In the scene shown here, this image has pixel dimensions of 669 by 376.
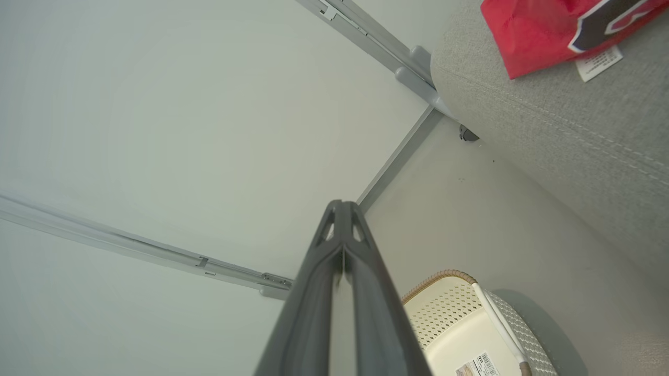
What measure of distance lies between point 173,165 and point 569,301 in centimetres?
102.9

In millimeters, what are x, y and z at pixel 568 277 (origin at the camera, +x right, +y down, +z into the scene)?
(386, 149, 404)

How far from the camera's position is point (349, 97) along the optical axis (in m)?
0.777

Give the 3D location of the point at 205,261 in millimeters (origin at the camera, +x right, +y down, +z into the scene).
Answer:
(-510, 297, 1003)

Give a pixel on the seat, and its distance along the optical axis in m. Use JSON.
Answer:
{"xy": [564, 131], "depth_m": 0.199}

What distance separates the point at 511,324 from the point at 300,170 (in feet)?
2.288

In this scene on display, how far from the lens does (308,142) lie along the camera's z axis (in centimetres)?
83.4

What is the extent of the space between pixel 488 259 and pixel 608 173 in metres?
0.418

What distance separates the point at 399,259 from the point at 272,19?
0.755 meters

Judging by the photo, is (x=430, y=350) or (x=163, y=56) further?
(x=163, y=56)

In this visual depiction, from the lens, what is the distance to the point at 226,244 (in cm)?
101.0

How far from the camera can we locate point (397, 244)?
2.626 ft

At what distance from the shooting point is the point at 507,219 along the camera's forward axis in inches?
20.91

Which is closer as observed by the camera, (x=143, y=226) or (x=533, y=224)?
(x=533, y=224)

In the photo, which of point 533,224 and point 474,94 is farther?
point 533,224

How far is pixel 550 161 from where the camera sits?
0.226 metres

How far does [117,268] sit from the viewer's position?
785 mm

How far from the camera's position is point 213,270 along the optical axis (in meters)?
0.975
